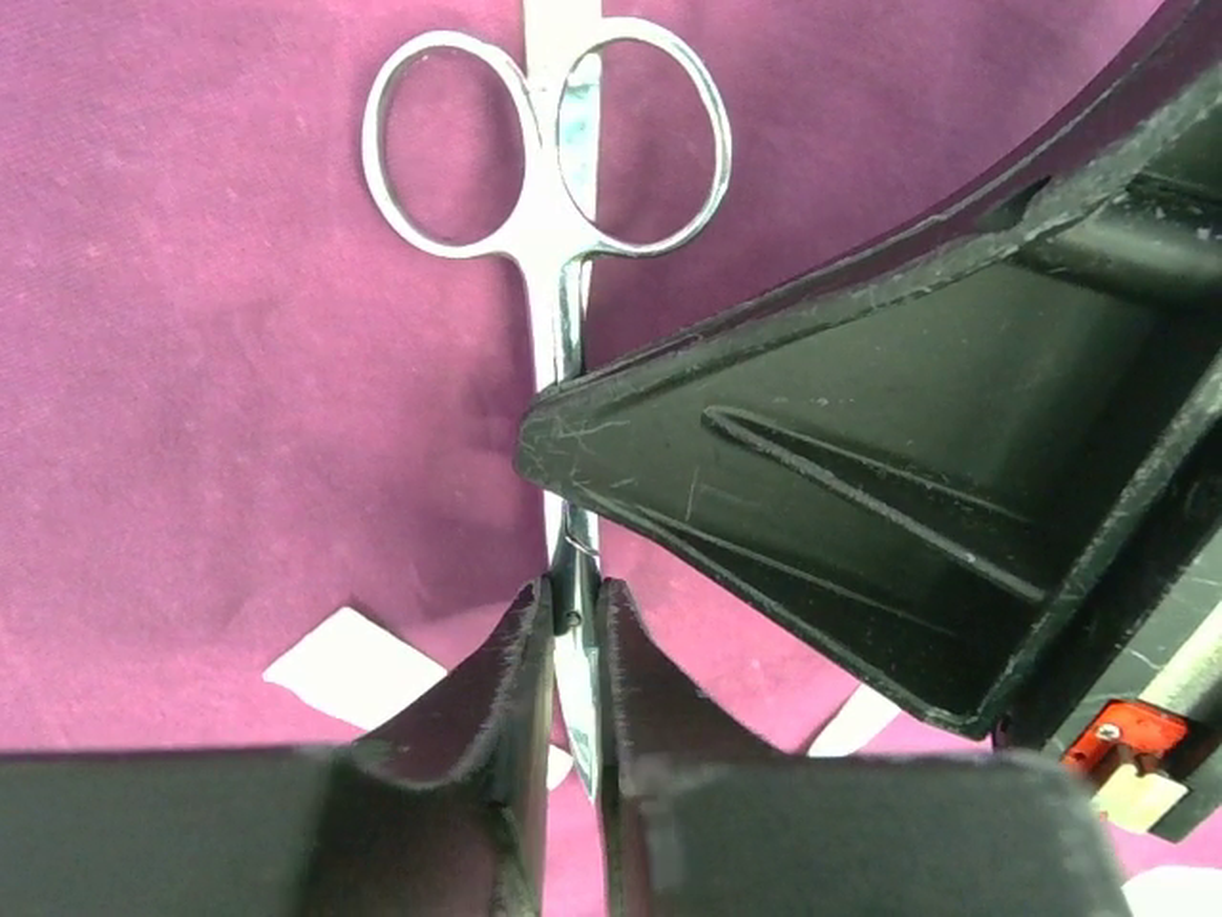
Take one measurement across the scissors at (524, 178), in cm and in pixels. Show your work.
Actual size ≈ 5.2 cm
Edges: (439, 255), (680, 40)
Apparent size = √((680 - 439)² + (255 - 40)²) = 323 px
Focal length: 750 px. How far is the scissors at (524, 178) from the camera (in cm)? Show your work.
Depth = focal length · actual size / apparent size = 750 · 5.2 / 323 = 12.1 cm
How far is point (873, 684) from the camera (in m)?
0.11
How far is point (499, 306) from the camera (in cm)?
12.9
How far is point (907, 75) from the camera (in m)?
0.13
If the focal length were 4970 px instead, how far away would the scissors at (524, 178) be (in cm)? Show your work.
Depth = focal length · actual size / apparent size = 4970 · 5.2 / 323 = 80.0 cm
